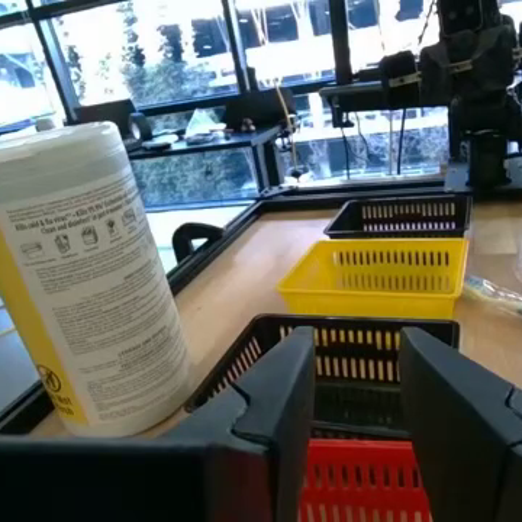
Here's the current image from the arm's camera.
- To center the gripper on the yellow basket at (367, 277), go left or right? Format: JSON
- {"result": "right"}
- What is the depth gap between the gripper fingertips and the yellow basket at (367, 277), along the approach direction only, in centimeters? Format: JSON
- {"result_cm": 35}
